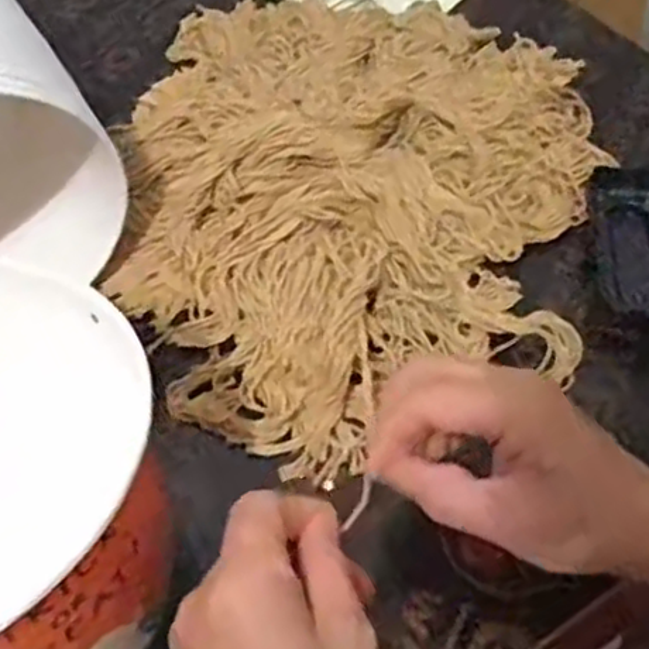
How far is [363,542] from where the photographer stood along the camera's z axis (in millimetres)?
546

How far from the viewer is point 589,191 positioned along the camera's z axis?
51.8 cm

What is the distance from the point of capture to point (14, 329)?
356 mm

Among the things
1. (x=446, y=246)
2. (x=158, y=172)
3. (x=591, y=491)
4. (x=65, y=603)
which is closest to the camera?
(x=65, y=603)

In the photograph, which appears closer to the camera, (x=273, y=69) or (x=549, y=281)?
(x=549, y=281)

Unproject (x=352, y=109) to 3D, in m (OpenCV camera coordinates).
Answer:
(0.016, -0.125, 0.505)

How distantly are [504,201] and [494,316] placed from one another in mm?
80

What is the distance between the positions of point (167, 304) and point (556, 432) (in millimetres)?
241

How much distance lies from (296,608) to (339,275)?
0.20 metres

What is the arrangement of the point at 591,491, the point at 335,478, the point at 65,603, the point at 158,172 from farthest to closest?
1. the point at 158,172
2. the point at 335,478
3. the point at 591,491
4. the point at 65,603

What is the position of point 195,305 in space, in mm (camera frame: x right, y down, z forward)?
(-72, -11, 500)

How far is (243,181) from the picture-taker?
20.23 inches

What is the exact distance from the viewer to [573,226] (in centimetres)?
51.4

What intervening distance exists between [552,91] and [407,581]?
12.44 inches

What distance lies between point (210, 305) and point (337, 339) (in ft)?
0.29

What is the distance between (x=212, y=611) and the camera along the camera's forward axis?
0.31 m

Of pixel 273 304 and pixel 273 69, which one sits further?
pixel 273 69

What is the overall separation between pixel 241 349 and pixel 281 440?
57 millimetres

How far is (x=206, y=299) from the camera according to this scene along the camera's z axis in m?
0.50

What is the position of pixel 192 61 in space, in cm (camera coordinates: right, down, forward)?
(-9.6, -19.1, 62.9)

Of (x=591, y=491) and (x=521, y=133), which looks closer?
(x=591, y=491)

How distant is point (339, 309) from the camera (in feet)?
1.49

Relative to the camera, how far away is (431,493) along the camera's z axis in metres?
0.36
